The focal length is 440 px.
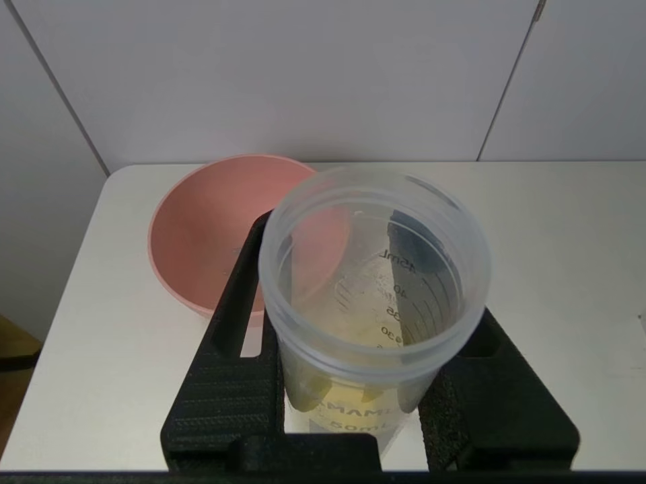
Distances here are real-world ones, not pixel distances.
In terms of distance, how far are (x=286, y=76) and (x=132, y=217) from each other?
0.21 metres

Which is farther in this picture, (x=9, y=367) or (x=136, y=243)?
(x=9, y=367)

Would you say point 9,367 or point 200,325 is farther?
point 9,367

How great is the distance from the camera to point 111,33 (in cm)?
33.1

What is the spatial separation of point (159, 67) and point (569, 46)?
337 millimetres

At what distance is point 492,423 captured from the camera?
68mm

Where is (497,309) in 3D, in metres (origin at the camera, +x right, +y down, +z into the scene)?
(0.146, 0.057, 0.371)

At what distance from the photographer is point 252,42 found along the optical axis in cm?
34.3

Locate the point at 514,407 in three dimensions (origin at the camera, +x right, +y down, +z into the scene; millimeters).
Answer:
(30, 26, 70)

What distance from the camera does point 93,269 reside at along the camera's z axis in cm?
39.7

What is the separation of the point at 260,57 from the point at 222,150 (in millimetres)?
120

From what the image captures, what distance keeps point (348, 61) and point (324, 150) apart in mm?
106

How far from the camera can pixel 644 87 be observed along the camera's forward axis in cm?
38.9

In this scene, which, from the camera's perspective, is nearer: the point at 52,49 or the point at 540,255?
the point at 52,49

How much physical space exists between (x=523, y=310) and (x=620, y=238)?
127 mm

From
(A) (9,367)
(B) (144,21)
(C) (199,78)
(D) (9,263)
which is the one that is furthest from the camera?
(A) (9,367)

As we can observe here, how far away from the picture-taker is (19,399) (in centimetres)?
101.1

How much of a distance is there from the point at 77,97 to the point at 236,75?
149 mm

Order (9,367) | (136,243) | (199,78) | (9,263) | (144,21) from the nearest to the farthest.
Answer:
(144,21)
(199,78)
(136,243)
(9,263)
(9,367)

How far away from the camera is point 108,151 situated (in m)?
0.44

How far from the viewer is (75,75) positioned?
361 millimetres

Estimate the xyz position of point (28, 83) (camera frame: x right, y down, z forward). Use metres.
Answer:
(-0.259, -0.140, 0.365)

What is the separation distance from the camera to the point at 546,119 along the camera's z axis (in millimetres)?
420
